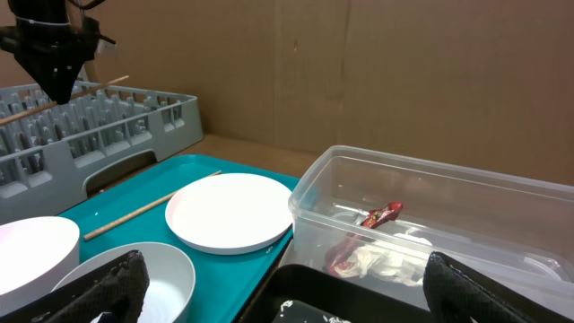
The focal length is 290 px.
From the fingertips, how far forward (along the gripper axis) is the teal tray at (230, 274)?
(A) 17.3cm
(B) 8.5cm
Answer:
(A) 17.3cm
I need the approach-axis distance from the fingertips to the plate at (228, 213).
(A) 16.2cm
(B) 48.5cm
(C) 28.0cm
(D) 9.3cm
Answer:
(C) 28.0cm
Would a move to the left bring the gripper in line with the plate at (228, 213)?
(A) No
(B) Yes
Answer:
(B) Yes
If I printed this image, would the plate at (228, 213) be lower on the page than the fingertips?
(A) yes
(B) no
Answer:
(B) no
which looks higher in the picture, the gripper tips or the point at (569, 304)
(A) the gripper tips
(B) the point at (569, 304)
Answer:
(A) the gripper tips
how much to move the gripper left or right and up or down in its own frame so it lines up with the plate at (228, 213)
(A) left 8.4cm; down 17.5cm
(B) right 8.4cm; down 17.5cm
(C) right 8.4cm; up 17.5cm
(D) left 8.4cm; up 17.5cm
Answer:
(A) left 8.4cm; down 17.5cm
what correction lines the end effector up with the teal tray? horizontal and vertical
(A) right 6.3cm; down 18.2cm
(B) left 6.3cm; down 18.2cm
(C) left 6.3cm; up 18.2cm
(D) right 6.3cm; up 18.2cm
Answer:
(B) left 6.3cm; down 18.2cm
